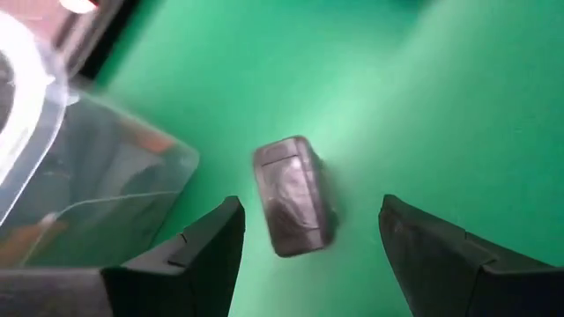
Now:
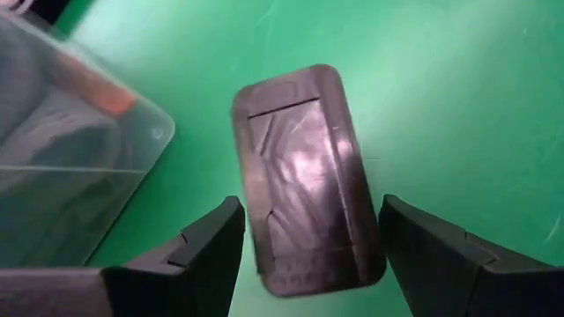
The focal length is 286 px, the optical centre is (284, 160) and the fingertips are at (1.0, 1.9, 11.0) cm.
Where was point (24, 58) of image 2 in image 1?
[103, 126]
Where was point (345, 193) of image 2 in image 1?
[314, 203]
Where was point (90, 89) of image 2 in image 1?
[139, 137]
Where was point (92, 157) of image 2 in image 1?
[148, 185]
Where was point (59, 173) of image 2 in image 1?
[132, 199]
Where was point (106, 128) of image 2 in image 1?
[156, 165]
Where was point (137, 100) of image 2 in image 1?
[173, 141]
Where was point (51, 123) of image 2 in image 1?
[127, 168]
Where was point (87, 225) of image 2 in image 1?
[143, 231]
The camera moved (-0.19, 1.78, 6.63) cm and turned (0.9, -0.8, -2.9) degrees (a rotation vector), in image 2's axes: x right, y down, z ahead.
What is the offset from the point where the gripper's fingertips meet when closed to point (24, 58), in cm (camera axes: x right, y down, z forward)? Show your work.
Same point in image 1: (103, 126)
Lens distortion: small
With the camera's turn undone = (103, 126) rotated by (-0.9, 0.8, 2.9) degrees = (111, 122)
Shift in x = 111 - 24 = 87 px
Pixels from centre = 111 - 284 = -173 px
Depth = (focal length * move right - pixels from centre * move ahead) / shift = (286 * (-0.19) - (-173) * 6.63) / 87 = (-54.34 - (-1146.99)) / 87 = 1092.65 / 87 = 12.6 cm
Right of the camera ≈ -11.6 cm
Down from the camera ≈ -4.6 cm
Offset = (right, down, depth) - fingertips = (-11.6, -4.6, 12.6) - (1.0, 1.9, 11.0) = (-12.6, -6.5, 1.6) cm
Between the fingers? no
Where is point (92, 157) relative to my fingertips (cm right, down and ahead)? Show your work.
Same point in image 1: (148, 185)
Lens distortion: small
With the camera's turn undone = (148, 185) rotated by (-0.9, 0.8, 2.9) degrees = (151, 183)
Shift in x = 151 - 92 = 59 px
Pixels from centre = 151 - 284 = -133 px
Depth = (focal length * move right - pixels from centre * move ahead) / shift = (286 * (-0.19) - (-133) * 6.63) / 59 = (-54.34 - (-881.79)) / 59 = 827.45 / 59 = 14.0 cm
Right of the camera = (x - centre x) * depth / focal length = (92 - 284) * 14.0 / 286 = -9.4 cm
Down from the camera = (y - centre y) * depth / focal length = (157 - 160) * 14.0 / 286 = -0.1 cm
Offset = (right, down, depth) - fingertips = (-9.4, -0.1, 14.0) - (1.0, 1.9, 11.0) = (-10.4, -2.0, 3.0) cm
Between the fingers? no
